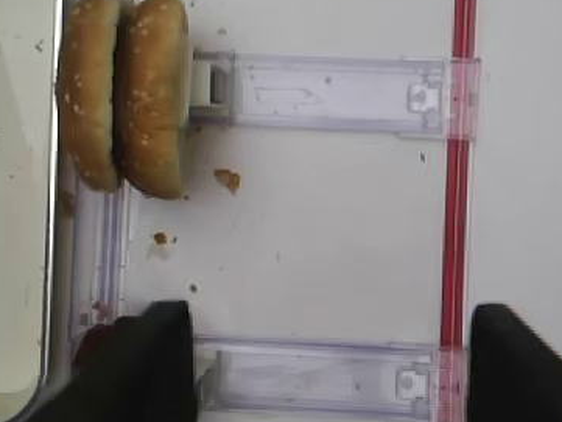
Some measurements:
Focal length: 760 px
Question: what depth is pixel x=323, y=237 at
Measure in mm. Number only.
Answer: 363

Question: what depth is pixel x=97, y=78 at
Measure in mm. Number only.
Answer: 273

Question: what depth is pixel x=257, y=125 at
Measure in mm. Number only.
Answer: 363

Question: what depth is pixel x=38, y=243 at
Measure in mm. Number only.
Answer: 376

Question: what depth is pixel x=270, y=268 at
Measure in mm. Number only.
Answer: 367

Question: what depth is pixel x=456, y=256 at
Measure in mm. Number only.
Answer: 357

